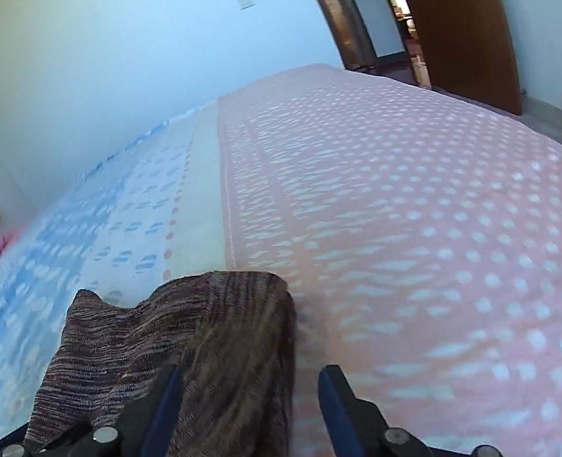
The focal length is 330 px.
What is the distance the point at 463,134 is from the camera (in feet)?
1.008

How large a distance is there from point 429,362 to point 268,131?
0.467 meters

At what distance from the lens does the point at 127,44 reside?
1.676 metres

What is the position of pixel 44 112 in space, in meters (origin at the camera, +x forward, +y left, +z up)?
(1.716, 1.557, 0.891)

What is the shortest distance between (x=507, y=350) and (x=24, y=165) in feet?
8.735

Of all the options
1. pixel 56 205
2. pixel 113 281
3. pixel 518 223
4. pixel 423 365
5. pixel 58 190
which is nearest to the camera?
pixel 423 365

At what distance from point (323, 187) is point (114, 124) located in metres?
2.054

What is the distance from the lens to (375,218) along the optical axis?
242 millimetres

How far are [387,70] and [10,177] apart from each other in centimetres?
387.8

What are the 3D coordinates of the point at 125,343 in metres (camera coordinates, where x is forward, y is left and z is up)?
(0.209, 0.114, -0.081)

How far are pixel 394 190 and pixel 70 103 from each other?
2.248 m

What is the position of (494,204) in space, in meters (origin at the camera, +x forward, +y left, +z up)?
(0.206, -0.159, 0.025)

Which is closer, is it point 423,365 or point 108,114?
point 423,365

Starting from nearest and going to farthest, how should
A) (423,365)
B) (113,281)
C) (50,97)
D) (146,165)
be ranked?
(423,365) < (113,281) < (146,165) < (50,97)

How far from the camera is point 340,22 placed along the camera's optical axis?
3097mm

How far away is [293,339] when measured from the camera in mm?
175

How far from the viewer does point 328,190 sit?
30.2cm

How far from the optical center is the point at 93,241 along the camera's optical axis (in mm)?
462

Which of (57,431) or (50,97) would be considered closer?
(57,431)

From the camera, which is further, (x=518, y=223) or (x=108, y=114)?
(x=108, y=114)

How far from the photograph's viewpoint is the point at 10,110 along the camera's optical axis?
161.6 cm

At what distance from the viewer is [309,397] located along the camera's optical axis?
0.142 metres

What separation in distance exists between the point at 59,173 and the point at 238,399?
7.950ft
